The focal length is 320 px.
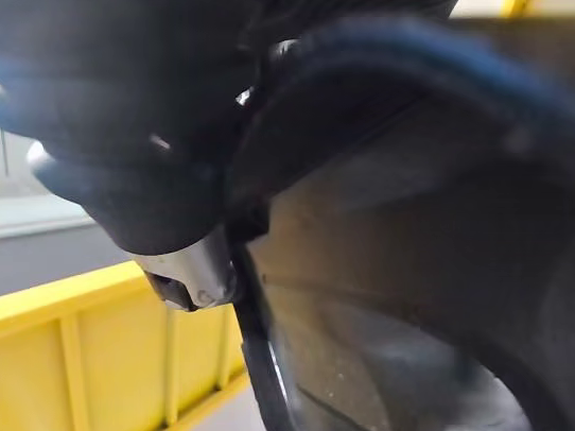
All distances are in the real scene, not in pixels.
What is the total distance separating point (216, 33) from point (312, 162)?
0.182 feet

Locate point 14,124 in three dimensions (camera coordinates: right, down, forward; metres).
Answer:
(-0.057, -0.019, 0.065)

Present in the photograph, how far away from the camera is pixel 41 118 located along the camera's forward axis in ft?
0.202

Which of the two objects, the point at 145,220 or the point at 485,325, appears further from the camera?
the point at 485,325

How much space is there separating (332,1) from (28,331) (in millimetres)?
526

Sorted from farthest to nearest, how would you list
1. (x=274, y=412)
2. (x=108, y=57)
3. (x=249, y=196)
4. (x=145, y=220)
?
1. (x=274, y=412)
2. (x=249, y=196)
3. (x=145, y=220)
4. (x=108, y=57)

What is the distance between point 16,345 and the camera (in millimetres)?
398

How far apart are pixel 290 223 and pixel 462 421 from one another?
0.395 feet

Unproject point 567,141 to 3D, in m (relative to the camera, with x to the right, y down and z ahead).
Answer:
(0.058, -0.015, 0.068)

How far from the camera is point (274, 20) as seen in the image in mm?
65

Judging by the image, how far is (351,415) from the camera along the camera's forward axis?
0.179 metres

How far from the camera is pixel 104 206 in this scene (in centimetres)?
7.5

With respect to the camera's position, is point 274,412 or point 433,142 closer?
point 433,142

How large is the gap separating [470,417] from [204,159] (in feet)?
0.525

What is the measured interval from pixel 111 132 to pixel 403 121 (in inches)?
2.93

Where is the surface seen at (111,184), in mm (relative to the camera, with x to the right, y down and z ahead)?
(-40, -7, 72)

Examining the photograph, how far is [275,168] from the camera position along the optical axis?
0.111m

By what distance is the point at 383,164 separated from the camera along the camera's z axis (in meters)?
0.101

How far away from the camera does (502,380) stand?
0.135 m

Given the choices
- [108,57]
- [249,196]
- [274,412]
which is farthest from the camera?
[274,412]

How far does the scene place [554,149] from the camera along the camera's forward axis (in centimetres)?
7.5

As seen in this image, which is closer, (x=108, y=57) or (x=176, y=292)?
(x=108, y=57)
